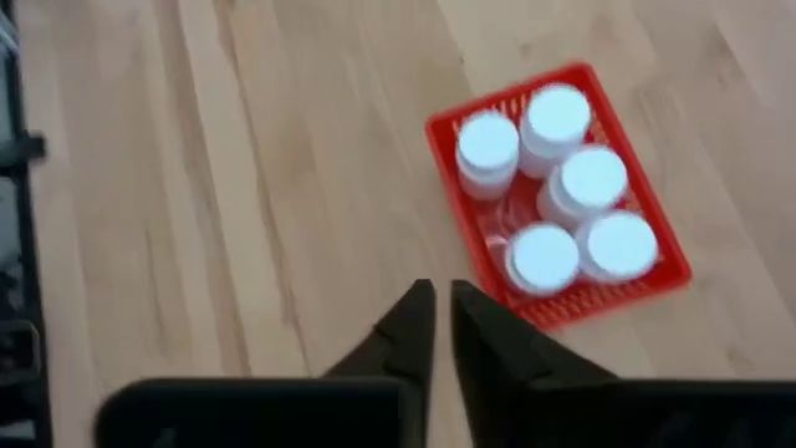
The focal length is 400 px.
Question: What is the longest dimension of the pill bottle located at (x=585, y=188)? Measure in cm. A rough figure will do.
Answer: 6

Question: 8 centimeters wide hole, the pill bottle located at (x=585, y=188) pass or not
True or false?
Answer: true

Question: Report the depth value at the pill bottle located at (x=585, y=188). Measure in cm. A rough figure will do.
Answer: 23

Question: How distant is the pill bottle located at (x=585, y=188) from the red basket located at (x=490, y=219)? Measure in cm. A rough figure will do.
Answer: 9

Question: Guess how far the red basket located at (x=490, y=219) is from the lens. Measure in cm. A rough figure will do.
Answer: 31

